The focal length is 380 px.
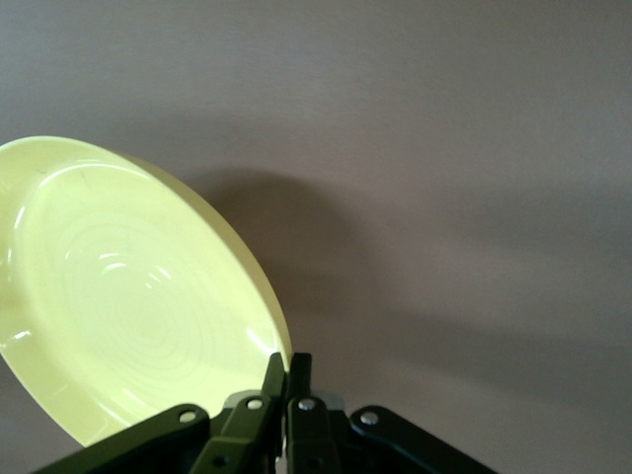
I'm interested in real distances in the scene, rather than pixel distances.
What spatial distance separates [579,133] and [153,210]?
20.2 cm

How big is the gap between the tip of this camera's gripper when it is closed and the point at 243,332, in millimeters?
31

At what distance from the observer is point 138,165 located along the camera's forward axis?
137 mm

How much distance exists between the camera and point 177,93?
0.229 metres

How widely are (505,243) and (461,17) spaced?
11.7 centimetres

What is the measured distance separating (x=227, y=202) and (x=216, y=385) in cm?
10.7

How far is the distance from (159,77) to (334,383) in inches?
8.78

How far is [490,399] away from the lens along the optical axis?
0.761ft

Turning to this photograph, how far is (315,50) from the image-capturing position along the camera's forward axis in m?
0.204

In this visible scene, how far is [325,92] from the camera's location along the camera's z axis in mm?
208

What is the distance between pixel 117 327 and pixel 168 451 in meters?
0.121

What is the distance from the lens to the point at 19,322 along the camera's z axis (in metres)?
0.207

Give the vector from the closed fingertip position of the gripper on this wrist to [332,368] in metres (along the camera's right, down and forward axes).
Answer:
(0.020, 0.026, 0.087)

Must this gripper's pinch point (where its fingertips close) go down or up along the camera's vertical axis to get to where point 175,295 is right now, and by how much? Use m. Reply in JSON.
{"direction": "up", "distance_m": 0.033}

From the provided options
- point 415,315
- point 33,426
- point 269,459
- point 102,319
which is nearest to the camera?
point 269,459

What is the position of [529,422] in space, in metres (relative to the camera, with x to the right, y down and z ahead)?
(0.128, 0.111, 0.230)

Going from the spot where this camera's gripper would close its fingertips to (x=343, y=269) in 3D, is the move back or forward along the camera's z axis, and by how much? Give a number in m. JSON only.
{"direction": "forward", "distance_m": 0.067}

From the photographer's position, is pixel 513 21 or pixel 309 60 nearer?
pixel 513 21

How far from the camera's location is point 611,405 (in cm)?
21.5

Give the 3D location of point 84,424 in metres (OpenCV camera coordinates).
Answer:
(-0.129, 0.102, 0.208)

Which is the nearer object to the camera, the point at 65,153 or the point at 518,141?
the point at 65,153

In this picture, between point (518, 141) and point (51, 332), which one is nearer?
point (518, 141)

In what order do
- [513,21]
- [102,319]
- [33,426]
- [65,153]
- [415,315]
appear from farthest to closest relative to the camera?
1. [33,426]
2. [415,315]
3. [102,319]
4. [513,21]
5. [65,153]

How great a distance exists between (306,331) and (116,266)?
120mm

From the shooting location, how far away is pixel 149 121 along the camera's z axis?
0.239m

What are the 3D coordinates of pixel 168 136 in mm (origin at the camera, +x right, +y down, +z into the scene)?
(-94, -64, 238)

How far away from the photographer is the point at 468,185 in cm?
20.2
